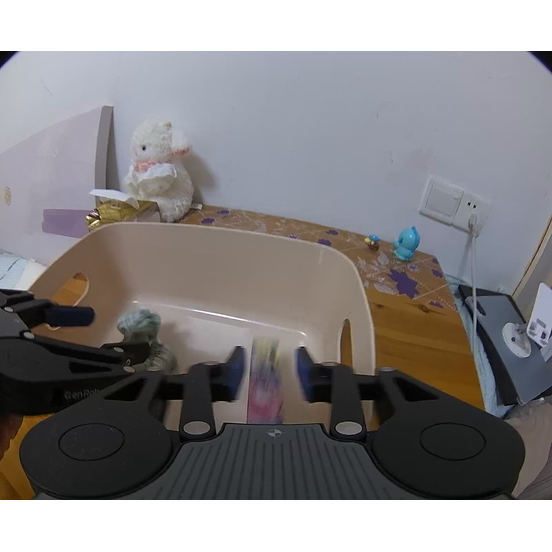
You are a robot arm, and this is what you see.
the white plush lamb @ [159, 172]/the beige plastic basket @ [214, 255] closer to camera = the beige plastic basket
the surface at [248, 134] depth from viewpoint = 48.0 centimeters
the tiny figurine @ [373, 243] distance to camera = 50.5 centimeters
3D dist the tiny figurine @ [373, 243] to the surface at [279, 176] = 24.8 centimeters
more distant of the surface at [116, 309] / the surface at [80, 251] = the surface at [116, 309]
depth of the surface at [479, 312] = 44.0 centimeters
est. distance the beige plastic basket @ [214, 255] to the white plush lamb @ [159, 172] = 31.5 centimeters
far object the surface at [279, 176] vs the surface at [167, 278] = the surface at [279, 176]
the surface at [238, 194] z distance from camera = 57.7 centimeters
